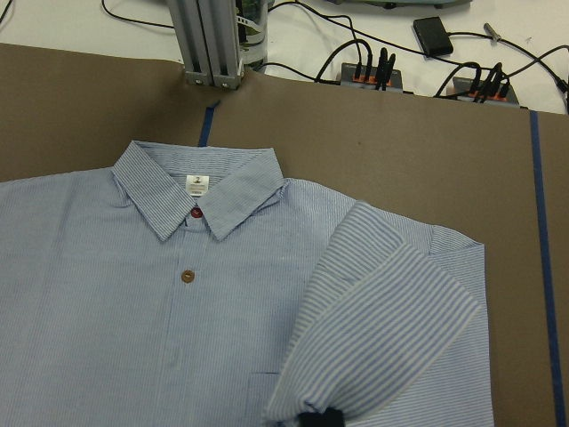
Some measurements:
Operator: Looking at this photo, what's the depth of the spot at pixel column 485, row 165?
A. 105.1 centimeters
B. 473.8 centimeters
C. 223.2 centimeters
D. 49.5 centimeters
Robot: D
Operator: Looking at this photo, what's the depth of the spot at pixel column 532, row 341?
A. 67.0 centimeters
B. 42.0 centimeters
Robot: B
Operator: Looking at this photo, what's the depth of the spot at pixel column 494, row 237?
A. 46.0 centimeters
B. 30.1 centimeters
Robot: A
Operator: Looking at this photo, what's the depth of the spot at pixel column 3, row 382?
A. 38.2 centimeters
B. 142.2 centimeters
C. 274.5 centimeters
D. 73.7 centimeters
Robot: A
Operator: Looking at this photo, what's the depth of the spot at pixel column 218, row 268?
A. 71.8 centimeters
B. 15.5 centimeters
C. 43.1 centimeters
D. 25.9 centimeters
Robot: C
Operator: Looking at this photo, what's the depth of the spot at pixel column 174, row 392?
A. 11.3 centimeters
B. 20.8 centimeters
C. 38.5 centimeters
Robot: C
